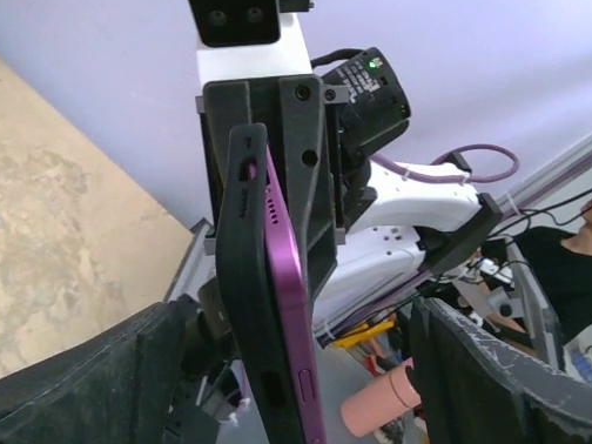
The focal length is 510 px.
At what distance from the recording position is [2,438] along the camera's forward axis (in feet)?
0.204

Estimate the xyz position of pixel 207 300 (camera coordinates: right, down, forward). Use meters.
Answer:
(-0.098, 0.087, 0.568)

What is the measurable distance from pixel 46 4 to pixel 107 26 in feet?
0.276

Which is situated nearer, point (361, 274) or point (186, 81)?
point (361, 274)

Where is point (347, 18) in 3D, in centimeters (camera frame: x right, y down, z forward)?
(7.1, -27.9, 68.8)

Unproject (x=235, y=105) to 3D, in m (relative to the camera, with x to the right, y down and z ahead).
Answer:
(-0.029, -0.056, 0.245)

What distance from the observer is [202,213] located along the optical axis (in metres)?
0.865

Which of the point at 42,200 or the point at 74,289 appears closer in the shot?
the point at 74,289

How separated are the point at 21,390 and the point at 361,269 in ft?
1.618

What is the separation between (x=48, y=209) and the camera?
616mm

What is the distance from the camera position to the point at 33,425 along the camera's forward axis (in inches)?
2.71

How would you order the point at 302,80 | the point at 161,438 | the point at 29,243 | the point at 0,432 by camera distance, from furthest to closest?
1. the point at 29,243
2. the point at 302,80
3. the point at 161,438
4. the point at 0,432

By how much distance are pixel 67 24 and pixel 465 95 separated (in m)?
0.577

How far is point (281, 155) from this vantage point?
0.243 meters

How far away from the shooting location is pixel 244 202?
5.26 inches

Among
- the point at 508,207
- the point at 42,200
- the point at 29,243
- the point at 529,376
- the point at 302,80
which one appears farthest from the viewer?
the point at 508,207

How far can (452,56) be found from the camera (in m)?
0.704

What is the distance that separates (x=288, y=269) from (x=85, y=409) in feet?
0.184

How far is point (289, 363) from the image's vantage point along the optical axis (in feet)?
0.449

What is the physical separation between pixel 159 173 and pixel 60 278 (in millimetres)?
300

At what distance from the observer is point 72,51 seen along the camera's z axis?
0.741 m

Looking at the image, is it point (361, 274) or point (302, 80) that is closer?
point (302, 80)

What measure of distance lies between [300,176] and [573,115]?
66.4cm
